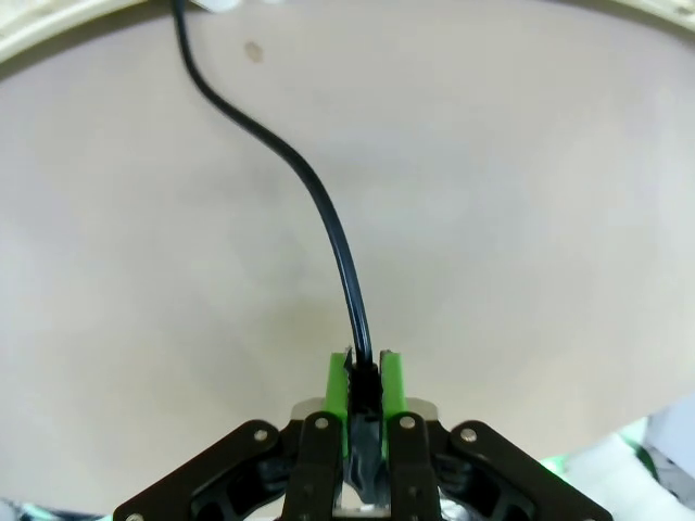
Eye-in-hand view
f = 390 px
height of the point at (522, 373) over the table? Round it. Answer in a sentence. Measured up from the table, the point at (522, 373) is at 0 cm.
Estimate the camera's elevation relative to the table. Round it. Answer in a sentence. The lens's height over the table is 25 cm.
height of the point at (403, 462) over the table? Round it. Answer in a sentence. Relative to the table, the height of the point at (403, 462) is 18 cm.
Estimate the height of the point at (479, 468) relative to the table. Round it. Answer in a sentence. The point at (479, 468) is 18 cm above the table.
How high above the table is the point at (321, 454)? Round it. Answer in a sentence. Relative to the table, the height of the point at (321, 454) is 17 cm.
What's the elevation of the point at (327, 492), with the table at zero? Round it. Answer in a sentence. The point at (327, 492) is 18 cm above the table.
